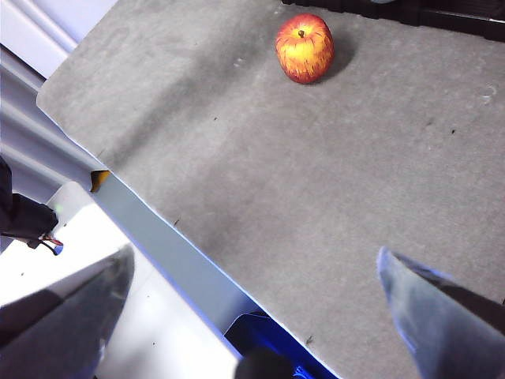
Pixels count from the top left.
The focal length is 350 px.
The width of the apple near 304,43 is 6.5 cm.
